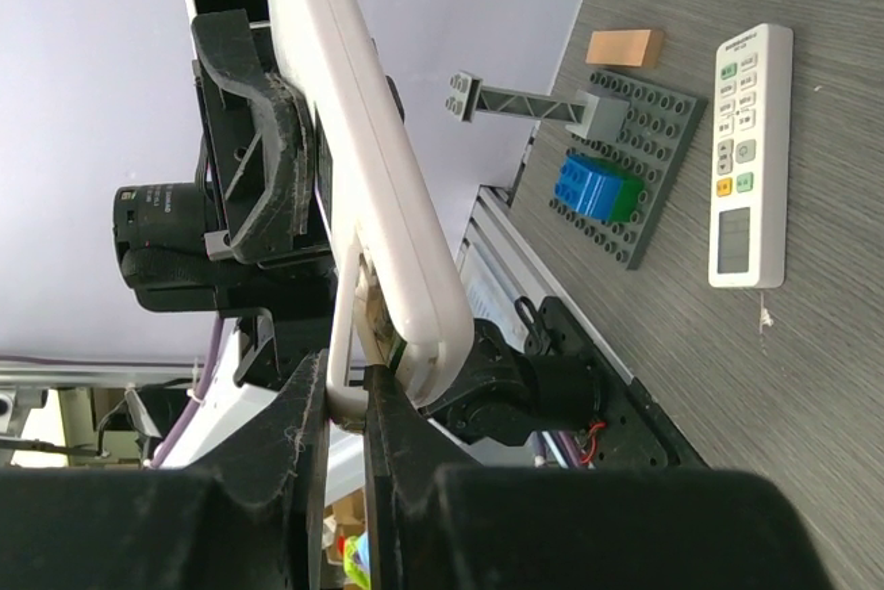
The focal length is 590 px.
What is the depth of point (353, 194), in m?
0.125
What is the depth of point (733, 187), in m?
0.341
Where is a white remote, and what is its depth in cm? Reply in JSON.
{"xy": [754, 56], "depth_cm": 32.9}
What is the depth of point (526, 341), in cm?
57.9
